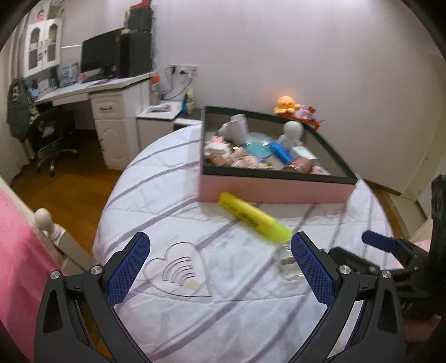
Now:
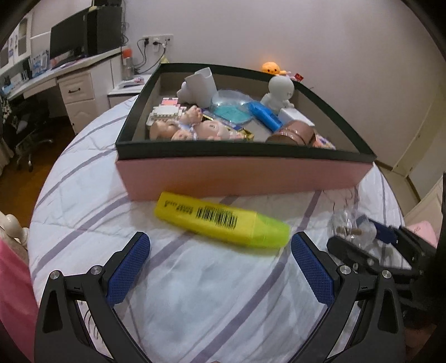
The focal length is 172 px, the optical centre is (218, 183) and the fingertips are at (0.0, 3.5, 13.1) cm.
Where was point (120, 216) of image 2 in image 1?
[193, 208]
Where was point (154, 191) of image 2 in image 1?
[216, 195]
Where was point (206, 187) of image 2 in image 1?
[246, 195]
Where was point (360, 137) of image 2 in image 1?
[348, 167]
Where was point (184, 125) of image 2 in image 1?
[235, 158]
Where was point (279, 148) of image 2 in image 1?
[290, 174]
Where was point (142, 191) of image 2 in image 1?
[209, 195]
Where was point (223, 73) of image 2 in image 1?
[251, 117]
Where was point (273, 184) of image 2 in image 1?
[284, 196]
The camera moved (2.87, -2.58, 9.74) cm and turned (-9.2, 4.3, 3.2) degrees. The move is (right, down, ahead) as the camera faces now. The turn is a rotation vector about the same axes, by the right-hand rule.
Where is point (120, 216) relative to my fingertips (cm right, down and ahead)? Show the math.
Same point in image 1: (193, 208)
Lens distortion: too large to triangulate
Estimated depth ≈ 11.6 cm
Right of the camera ≈ -7.7 cm
Down from the camera ≈ 2.5 cm
From the fingertips = (right, down, depth) − fingertips = (-7.7, 2.5, 11.6) − (0.0, 3.5, 13.1) = (-7.7, -1.0, -1.5) cm
Between the fingers? no
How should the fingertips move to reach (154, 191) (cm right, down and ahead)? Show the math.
Same point in image 1: (216, 195)
Lens distortion: small
Corrected for the turn = (216, 195) rotated by (9.2, -4.3, -3.2) degrees = (203, 168)
Parallax in x = 203 − 154 = 49 px
Pixels from centre = 203 − 218 = -15 px
Depth = (focal length × move right − pixels from centre × move ahead) ÷ parallax = (172 × 2.87 − (-15) × 9.74) ÷ 49 = (493.64 − (-146.1)) ÷ 49 = 639.74 ÷ 49 = 13.1 cm
Right of the camera ≈ -5.1 cm
Down from the camera ≈ 0.7 cm
From the fingertips = (right, down, depth) − fingertips = (-5.1, 0.7, 13.1) − (0.0, 3.5, 13.1) = (-5.1, -2.8, 0.0) cm
Between the fingers? no
